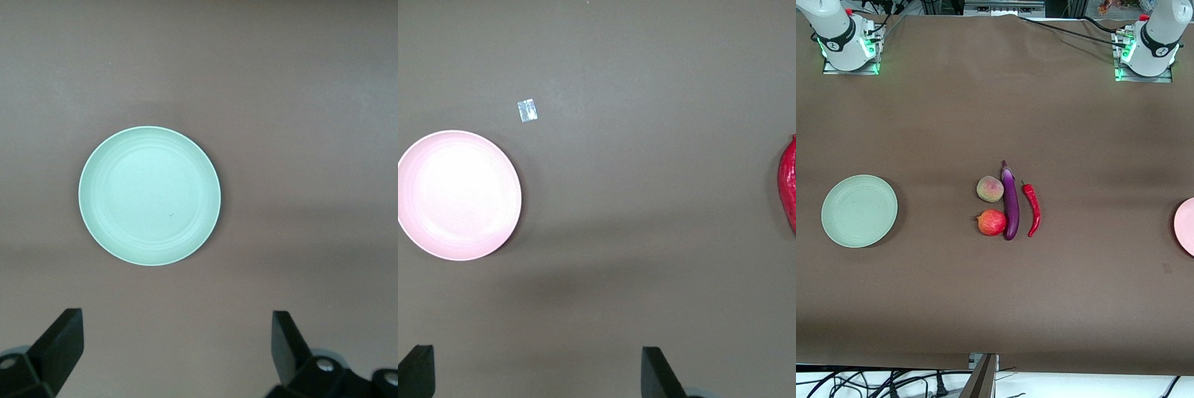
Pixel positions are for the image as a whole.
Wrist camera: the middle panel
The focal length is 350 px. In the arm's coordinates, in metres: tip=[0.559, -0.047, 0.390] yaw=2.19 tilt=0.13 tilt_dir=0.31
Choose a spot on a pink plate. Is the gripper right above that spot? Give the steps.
Pink plate: at (456, 195)
Going straight down, the gripper lands at: (564, 208)
Offset right in the image ~ -0.169 m
Offset up in the image ~ 0.025 m
Image right, in the arm's axes = (cos(yaw), sin(yaw)) = (cos(2.19), sin(2.19)) = (-0.580, 0.814)
Image up, in the arm's axes = (-sin(yaw), cos(yaw)) = (-0.814, -0.580)
Move = offset right * image right + offset up * image up = -0.169 * (-0.580, 0.814) + 0.025 * (-0.814, -0.580) = (0.078, -0.152) m
New position = tip + move = (0.559, -0.047) + (0.078, -0.152) = (0.637, -0.199) m
Distance to move = sqrt(0.078**2 + (-0.152)**2) = 0.171 m
Lined up (within 0.02 m)? 0.171 >= 0.02, so no
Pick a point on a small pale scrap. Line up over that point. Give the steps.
Small pale scrap: at (527, 110)
Going straight down, the gripper lands at: (564, 208)
Offset right in the image ~ -0.053 m
Offset up in the image ~ 0.151 m
Image right, in the arm's axes = (cos(yaw), sin(yaw)) = (cos(2.19), sin(2.19)) = (-0.580, 0.814)
Image up, in the arm's axes = (-sin(yaw), cos(yaw)) = (-0.814, -0.580)
Move = offset right * image right + offset up * image up = -0.053 * (-0.580, 0.814) + 0.151 * (-0.814, -0.580) = (-0.092, -0.131) m
New position = tip + move = (0.559, -0.047) + (-0.092, -0.131) = (0.467, -0.178) m
Distance to move = sqrt((-0.092)**2 + (-0.131)**2) = 0.160 m
Lined up before moving (within 0.02 m)? 0.160 >= 0.02, so no
